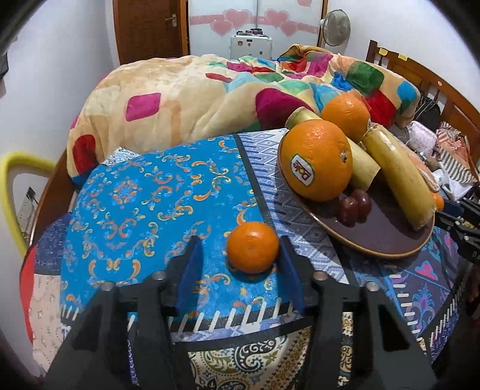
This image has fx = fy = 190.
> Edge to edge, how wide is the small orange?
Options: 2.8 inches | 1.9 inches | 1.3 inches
1.3 inches
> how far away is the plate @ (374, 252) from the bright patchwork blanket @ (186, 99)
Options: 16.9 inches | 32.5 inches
16.9 inches
